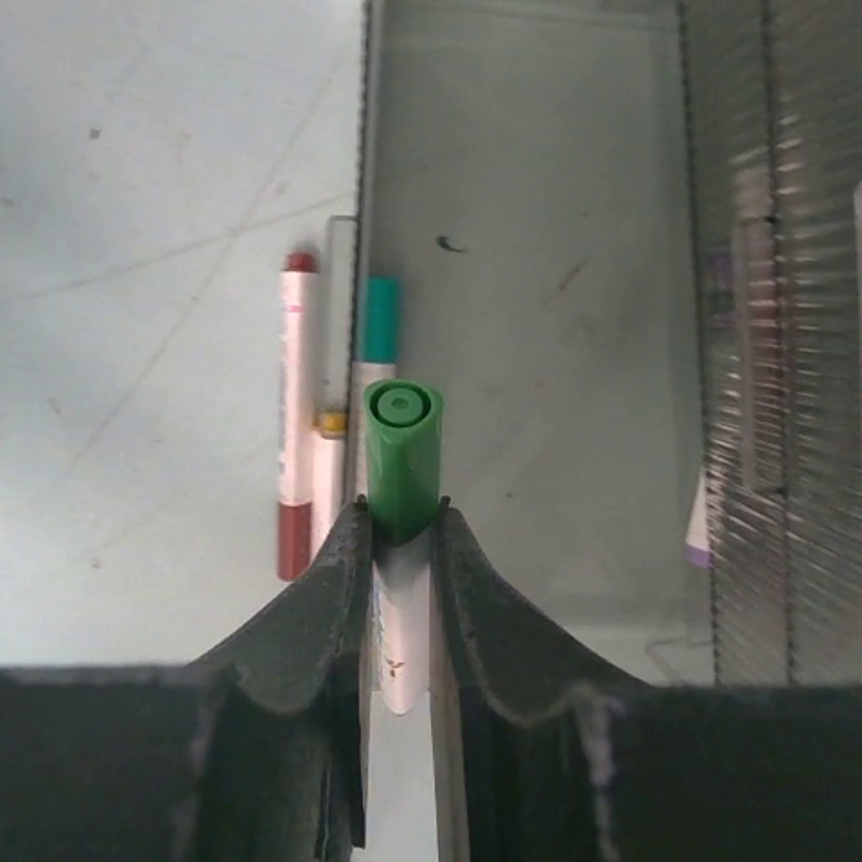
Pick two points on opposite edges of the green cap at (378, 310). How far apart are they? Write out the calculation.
Physical size ~ 3.1 cm
Edge pixels: (378, 277), (378, 363)
Apparent size = 363 - 277 = 86 px
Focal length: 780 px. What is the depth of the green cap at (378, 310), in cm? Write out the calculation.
Distance from the camera = focal length * physical size / apparent size = 780 * 3.1 / 86 = 28.1 cm
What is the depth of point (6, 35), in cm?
27.3
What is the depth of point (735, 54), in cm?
19.6
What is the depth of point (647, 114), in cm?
28.3
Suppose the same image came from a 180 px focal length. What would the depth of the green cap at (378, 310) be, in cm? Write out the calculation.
Distance from the camera = focal length * physical size / apparent size = 180 * 3.1 / 86 = 6.5 cm
